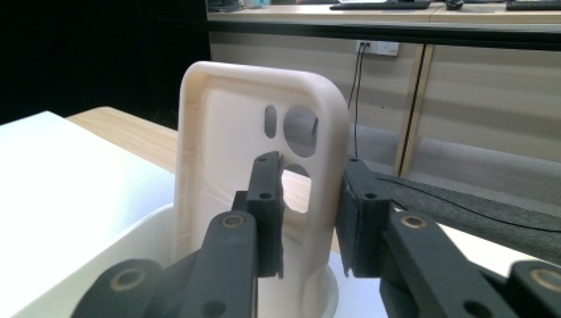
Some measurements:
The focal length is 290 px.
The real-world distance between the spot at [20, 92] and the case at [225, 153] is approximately 58 inches.
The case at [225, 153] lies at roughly 4 inches from the camera.
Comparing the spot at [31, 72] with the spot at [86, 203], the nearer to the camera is the spot at [86, 203].
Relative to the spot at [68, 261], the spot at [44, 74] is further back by 38 inches.
